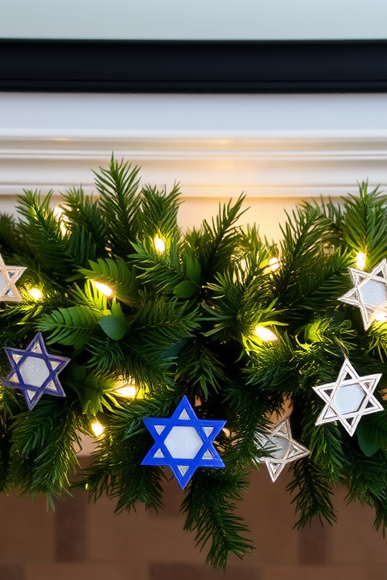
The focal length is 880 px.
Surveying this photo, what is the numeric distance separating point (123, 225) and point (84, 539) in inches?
21.3

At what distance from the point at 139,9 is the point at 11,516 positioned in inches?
25.8

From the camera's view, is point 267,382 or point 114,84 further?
point 114,84

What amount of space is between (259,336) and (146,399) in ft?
0.36

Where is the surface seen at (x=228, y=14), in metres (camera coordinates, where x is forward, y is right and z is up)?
(1.01, 0.04, 0.30)

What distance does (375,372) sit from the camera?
2.49ft

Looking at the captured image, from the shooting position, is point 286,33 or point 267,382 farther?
point 286,33

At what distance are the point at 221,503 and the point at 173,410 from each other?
0.09 metres

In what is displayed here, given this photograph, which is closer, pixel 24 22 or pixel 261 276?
pixel 261 276

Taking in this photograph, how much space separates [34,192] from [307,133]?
0.29 meters

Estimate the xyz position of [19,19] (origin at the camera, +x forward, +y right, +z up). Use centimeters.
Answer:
(101, -19, 29)

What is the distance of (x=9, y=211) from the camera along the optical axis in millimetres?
1008

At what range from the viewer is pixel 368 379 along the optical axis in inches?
27.9

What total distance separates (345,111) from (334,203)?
0.33 ft

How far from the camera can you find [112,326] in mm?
726

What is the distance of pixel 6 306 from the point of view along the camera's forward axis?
0.79m

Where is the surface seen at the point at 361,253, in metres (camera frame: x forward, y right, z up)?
(0.78, 0.15, 0.03)

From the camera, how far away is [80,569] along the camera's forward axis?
3.81 ft

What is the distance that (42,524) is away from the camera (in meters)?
1.16

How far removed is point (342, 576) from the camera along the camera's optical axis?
114 cm

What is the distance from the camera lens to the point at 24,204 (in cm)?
88
